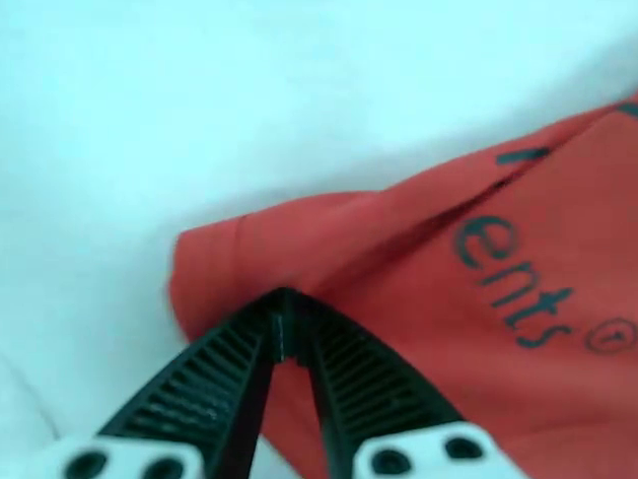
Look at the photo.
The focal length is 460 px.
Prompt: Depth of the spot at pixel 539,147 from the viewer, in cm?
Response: 11.9 cm

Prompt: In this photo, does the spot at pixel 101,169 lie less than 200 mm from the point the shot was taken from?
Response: yes

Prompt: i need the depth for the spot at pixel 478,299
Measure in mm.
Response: 127 mm

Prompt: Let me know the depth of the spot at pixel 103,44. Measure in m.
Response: 0.111 m

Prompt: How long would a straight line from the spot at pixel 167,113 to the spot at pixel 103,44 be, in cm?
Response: 2.1 cm

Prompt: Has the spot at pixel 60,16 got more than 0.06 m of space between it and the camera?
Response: yes

